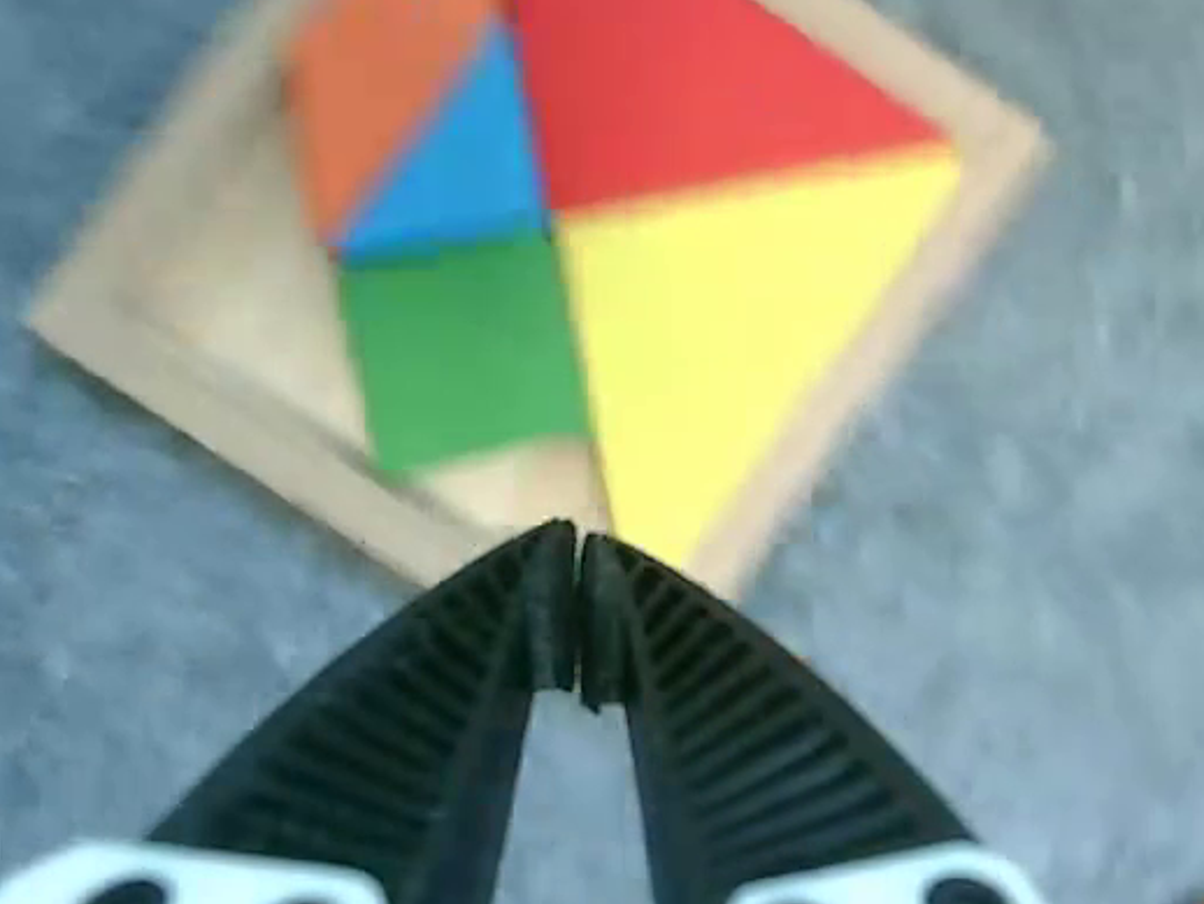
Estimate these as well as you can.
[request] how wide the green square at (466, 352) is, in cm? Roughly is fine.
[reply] 3
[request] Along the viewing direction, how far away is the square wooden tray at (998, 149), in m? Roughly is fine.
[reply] 0.18
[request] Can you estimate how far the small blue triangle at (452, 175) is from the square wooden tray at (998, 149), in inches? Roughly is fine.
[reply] 4
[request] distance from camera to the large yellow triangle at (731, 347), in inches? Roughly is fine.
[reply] 7
